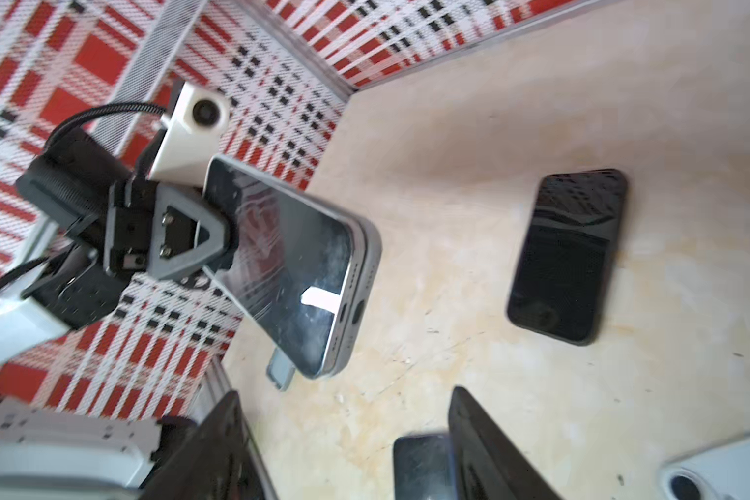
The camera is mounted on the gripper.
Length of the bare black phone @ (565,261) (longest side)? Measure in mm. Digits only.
148
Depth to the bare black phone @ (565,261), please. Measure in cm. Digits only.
29.7
